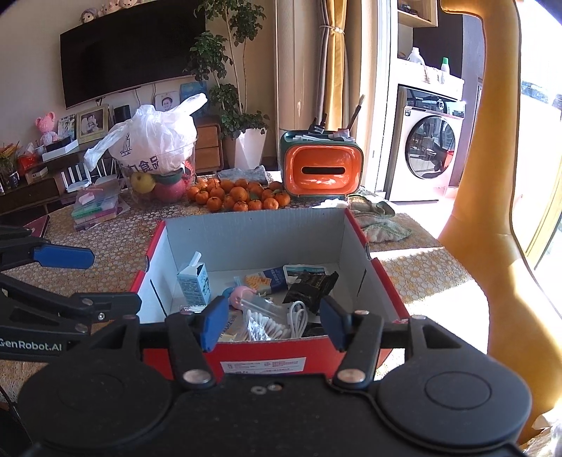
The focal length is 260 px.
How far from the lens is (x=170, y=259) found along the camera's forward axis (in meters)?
0.38

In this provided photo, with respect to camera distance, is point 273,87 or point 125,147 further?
point 273,87

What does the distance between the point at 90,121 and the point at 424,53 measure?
8.837ft

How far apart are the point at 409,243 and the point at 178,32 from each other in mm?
1913

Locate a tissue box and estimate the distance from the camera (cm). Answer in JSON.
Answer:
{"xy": [323, 169], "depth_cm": 57.8}

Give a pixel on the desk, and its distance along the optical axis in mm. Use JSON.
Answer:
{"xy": [105, 253], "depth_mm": 468}

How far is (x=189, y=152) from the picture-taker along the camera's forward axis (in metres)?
0.60

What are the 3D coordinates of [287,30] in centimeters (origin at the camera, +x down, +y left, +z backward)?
(-128.0, -7.4, -121.9)

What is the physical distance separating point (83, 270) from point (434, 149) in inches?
79.80

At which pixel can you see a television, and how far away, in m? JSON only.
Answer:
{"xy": [129, 53], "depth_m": 1.309}

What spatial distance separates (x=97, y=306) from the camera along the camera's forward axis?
0.12 m

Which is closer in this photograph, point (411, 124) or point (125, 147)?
point (125, 147)

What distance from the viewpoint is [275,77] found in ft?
4.96

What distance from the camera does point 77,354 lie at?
0.05m

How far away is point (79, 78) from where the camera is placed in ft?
4.22

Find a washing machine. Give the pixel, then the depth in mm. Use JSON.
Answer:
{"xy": [430, 144], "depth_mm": 1518}

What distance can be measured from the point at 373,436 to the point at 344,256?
1.233 ft

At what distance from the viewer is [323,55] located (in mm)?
1200

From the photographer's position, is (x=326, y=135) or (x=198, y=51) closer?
(x=326, y=135)

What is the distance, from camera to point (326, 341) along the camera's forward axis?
0.21 meters

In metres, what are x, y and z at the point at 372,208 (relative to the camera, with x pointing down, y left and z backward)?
(-0.063, -0.197, -0.506)
